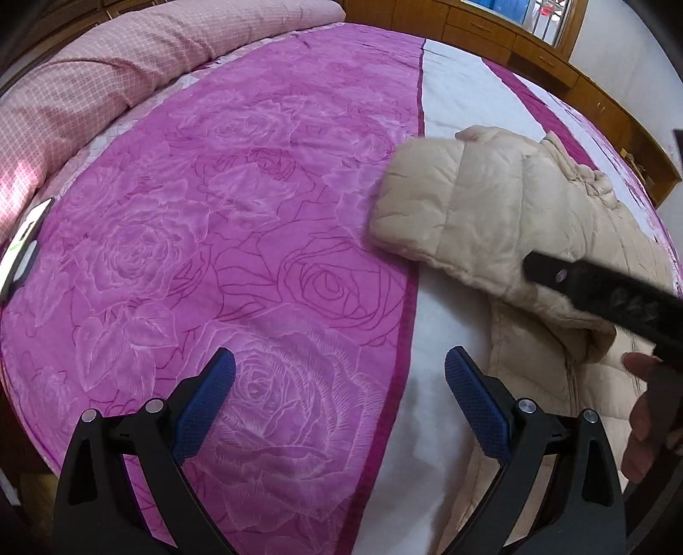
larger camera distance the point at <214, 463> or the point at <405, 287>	point at <405, 287>
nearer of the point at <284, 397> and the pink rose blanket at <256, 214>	point at <284, 397>
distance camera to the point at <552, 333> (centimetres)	13.5
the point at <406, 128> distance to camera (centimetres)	26.9
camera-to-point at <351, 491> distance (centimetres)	10.0
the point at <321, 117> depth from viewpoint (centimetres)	26.5
